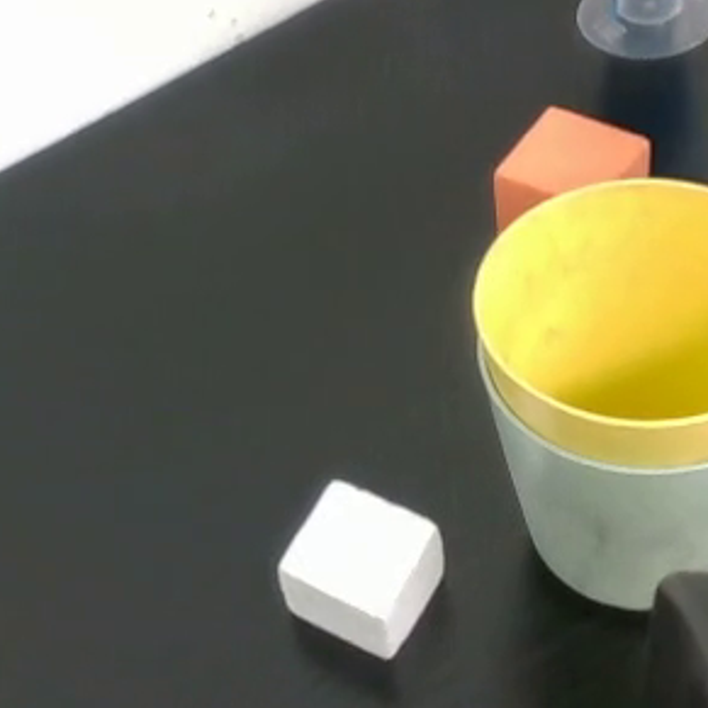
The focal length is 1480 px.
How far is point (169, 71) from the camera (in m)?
0.64
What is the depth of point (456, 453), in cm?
47.6
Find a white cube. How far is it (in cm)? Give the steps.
Pixel: (363, 568)
Endpoints: (298, 536), (427, 600)
Size in the image = √((427 - 298)² + (600 - 536)²) = 144 px
Physical size ≈ 4.1 cm
Distance from the camera = focal length × physical size / size in the image = 1480 × 4.1 / 144 = 42.1 cm
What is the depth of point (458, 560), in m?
0.45
